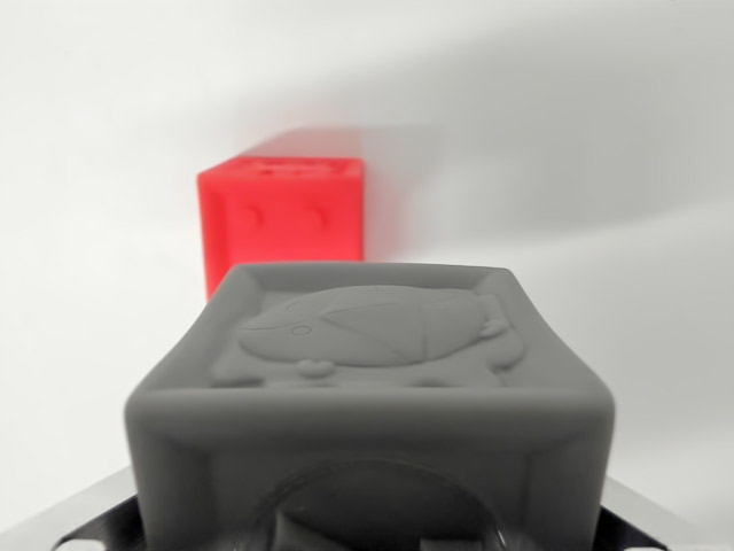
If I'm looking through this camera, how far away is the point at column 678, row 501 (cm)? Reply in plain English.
The distance between the lens and the point at column 678, row 501 is 28.9 cm.
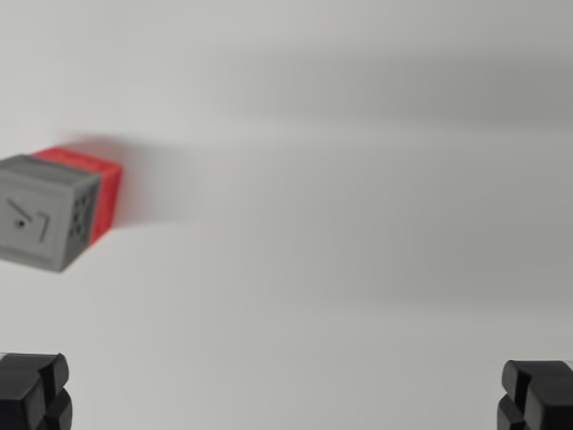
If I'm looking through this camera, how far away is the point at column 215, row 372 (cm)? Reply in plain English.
The distance between the lens and the point at column 215, row 372 is 46.7 cm.
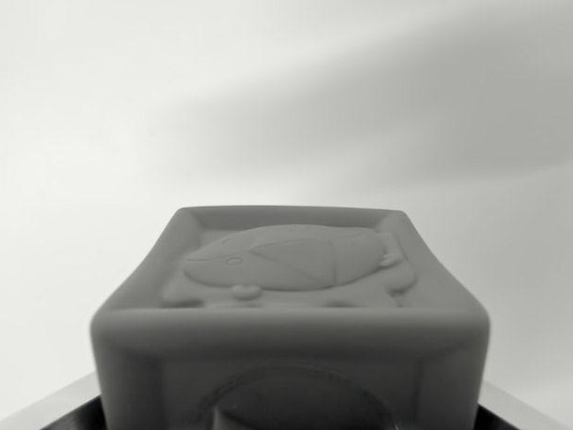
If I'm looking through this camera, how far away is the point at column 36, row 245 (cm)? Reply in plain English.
The distance between the lens and the point at column 36, row 245 is 26.7 cm.
